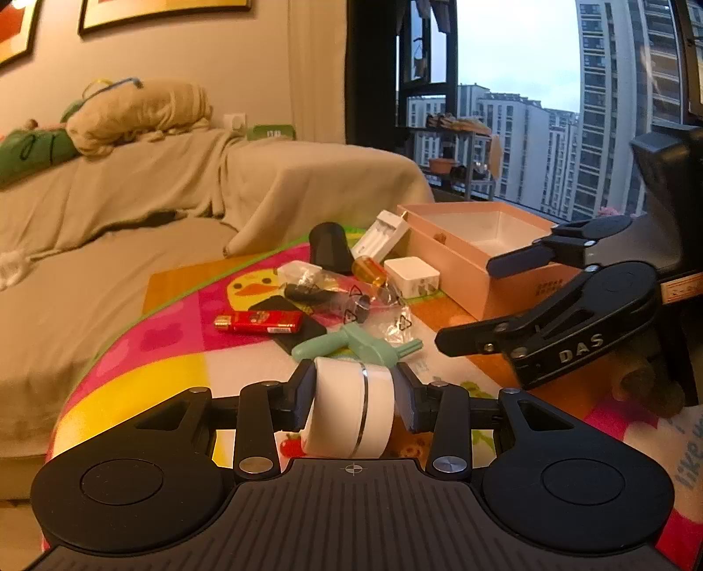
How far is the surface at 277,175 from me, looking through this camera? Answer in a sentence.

It's 17.4 inches away.

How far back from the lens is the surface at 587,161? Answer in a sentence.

It's about 70.2 inches away.

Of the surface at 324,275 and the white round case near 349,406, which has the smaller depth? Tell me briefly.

Should be the white round case near 349,406.

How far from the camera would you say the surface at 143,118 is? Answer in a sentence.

It's about 28.9 inches away.

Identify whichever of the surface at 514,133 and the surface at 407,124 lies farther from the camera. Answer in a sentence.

The surface at 407,124 is the farther one.

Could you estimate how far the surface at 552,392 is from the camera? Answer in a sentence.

Its depth is about 8.2 inches.

